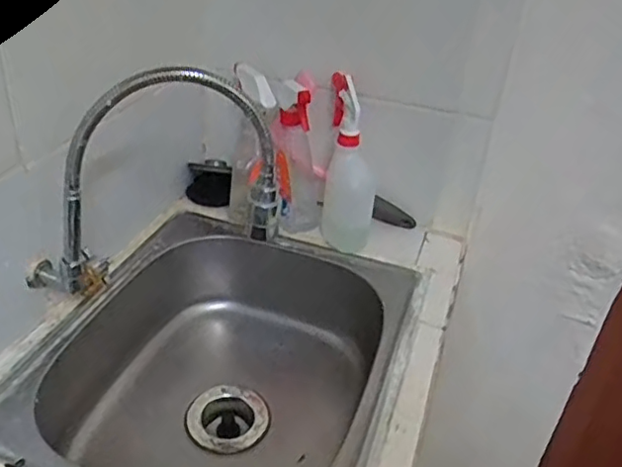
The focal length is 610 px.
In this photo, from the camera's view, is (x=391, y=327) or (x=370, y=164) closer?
(x=391, y=327)

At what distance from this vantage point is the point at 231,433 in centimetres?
83.9

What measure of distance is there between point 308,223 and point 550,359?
49.1 cm

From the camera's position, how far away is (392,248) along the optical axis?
909 millimetres

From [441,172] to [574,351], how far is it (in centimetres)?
38.7

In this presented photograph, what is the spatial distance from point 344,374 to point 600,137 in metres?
0.498

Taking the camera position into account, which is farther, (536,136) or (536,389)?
(536,389)

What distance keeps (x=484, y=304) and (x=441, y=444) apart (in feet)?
1.277

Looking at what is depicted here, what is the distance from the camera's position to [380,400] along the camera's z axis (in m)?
0.677

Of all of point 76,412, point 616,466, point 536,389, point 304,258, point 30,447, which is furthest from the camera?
point 616,466

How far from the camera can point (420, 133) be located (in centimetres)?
91.0

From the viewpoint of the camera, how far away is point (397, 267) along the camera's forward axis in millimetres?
887

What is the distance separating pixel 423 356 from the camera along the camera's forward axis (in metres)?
0.733

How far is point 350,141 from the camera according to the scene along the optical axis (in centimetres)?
85.5

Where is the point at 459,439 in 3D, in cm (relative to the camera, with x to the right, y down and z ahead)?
(30.4, 42.2, 124.5)

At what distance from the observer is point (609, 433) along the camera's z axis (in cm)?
138.8

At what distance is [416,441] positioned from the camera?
2.065 ft

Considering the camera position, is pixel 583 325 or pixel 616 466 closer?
pixel 583 325

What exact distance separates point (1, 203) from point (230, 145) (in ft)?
1.166

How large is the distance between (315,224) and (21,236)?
40.9 cm

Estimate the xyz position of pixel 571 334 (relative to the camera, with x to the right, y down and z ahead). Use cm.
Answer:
(42.7, 16.6, 100.0)

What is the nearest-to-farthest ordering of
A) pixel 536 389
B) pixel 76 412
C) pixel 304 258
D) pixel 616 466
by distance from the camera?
pixel 76 412 < pixel 304 258 < pixel 536 389 < pixel 616 466

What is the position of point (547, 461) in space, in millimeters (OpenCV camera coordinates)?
(577, 557, 1486)
